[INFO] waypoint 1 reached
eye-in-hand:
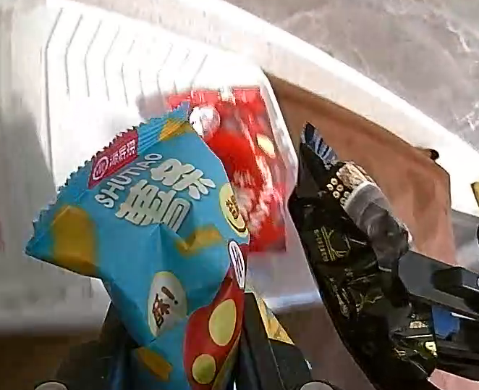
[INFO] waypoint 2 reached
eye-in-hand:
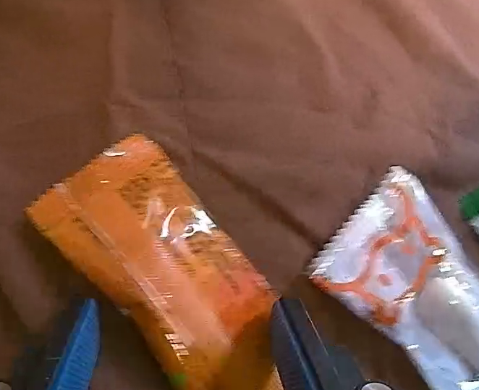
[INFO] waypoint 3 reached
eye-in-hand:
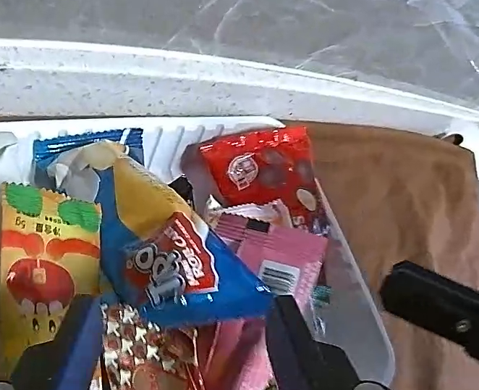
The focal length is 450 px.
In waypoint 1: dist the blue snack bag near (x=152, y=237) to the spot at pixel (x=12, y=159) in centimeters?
14.7 cm
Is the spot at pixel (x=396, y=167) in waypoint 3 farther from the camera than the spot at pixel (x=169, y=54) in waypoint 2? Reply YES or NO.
YES
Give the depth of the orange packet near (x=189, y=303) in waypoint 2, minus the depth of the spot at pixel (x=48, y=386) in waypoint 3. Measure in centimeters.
3.9 cm
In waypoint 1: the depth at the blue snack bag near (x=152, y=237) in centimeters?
8.8 cm
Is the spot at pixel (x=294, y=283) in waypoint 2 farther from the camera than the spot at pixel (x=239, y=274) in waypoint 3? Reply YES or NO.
NO
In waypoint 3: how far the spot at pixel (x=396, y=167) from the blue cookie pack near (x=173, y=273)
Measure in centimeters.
34.4 cm
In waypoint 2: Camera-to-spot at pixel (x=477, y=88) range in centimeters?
18.0 cm
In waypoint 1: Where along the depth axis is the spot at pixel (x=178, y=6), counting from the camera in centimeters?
30.0 cm
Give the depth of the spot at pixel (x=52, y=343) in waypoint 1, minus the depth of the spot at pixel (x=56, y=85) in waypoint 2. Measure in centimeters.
5.1 cm
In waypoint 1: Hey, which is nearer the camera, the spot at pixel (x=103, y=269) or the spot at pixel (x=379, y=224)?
the spot at pixel (x=103, y=269)
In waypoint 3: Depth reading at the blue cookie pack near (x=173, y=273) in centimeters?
15.1 cm
